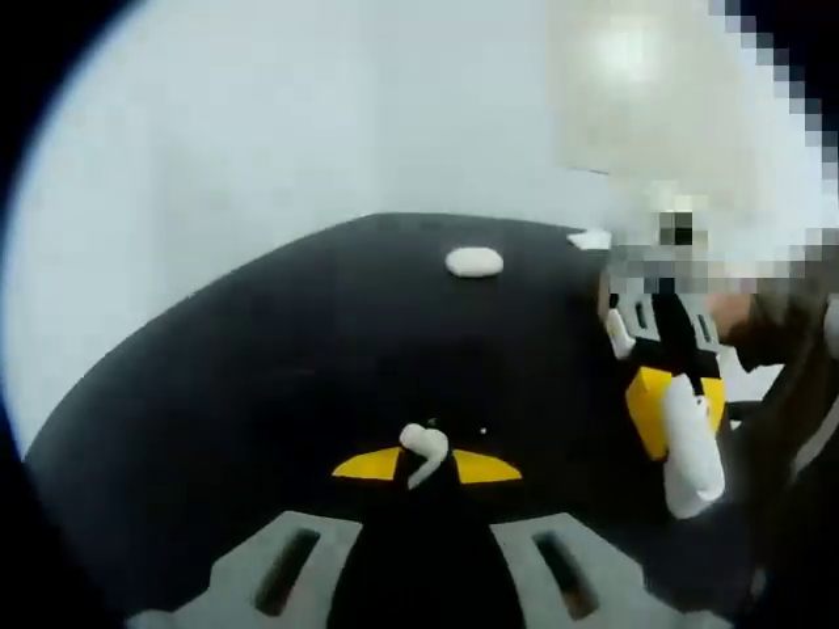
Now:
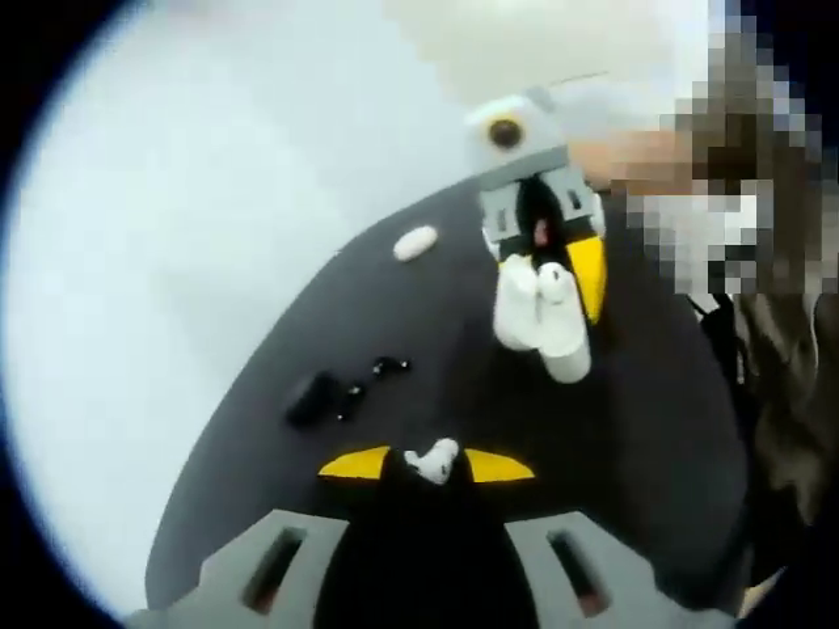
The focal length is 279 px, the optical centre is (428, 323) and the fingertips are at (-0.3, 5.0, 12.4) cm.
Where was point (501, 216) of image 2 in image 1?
[638, 310]
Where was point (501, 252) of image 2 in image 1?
[634, 350]
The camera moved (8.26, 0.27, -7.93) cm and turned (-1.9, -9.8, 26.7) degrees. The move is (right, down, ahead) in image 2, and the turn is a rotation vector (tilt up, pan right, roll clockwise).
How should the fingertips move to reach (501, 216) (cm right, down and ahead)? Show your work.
Same point in image 1: (638, 310)
Lens distortion: too large to triangulate
Depth ≈ 19.2 cm
Right of the camera ≈ 5.5 cm
Down from the camera ≈ -8.0 cm
Offset = (right, down, depth) - fingertips = (5.5, -8.0, 19.2) - (-0.3, 5.0, 12.4) = (5.8, -13.0, 6.8) cm
If I closed now, would that point be between the fingertips? no
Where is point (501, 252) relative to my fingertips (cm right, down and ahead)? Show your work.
Same point in image 1: (634, 350)
Lens distortion: too large to triangulate
Depth ≈ 18.6 cm
Right of the camera ≈ 5.1 cm
Down from the camera ≈ -5.0 cm
Offset = (right, down, depth) - fingertips = (5.1, -5.0, 18.6) - (-0.3, 5.0, 12.4) = (5.4, -10.0, 6.2) cm
If I closed now, would that point be between the fingertips? no
